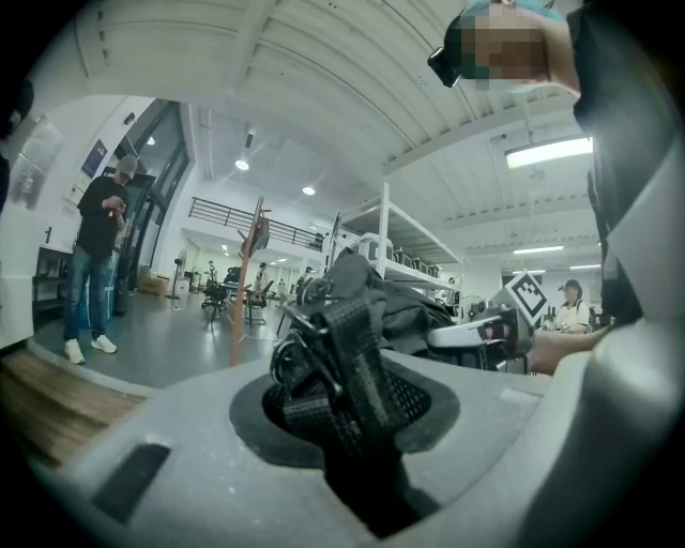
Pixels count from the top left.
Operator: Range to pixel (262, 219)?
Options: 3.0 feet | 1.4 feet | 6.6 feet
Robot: 3.0 feet
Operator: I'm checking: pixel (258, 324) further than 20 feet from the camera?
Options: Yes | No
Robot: No
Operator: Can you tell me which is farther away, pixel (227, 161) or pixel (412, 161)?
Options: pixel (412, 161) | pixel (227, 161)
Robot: pixel (227, 161)
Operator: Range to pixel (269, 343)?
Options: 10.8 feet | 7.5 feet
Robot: 7.5 feet
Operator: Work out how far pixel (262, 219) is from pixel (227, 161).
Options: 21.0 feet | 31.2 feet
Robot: 21.0 feet
